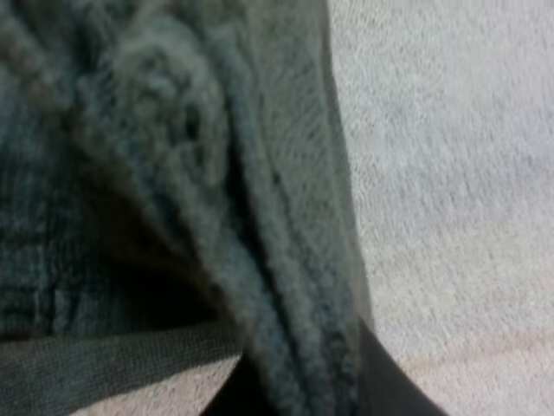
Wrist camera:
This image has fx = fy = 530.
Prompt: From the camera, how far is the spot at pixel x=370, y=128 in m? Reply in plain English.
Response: The spot at pixel x=370, y=128 sits 0.267 metres from the camera.

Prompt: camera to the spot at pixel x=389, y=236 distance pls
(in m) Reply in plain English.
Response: In this image, the depth of the spot at pixel x=389, y=236 is roughly 0.280 metres.

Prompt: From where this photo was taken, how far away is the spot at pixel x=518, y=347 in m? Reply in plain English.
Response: The picture puts the spot at pixel x=518, y=347 at a depth of 0.319 metres.

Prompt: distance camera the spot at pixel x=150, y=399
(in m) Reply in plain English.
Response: The spot at pixel x=150, y=399 appears at a camera distance of 0.262 metres.

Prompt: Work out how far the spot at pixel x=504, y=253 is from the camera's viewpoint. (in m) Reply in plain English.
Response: The distance from the camera to the spot at pixel x=504, y=253 is 0.305 metres.

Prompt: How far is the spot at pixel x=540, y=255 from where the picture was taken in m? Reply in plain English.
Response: Along the camera's viewing axis, the spot at pixel x=540, y=255 is 0.314 metres out.

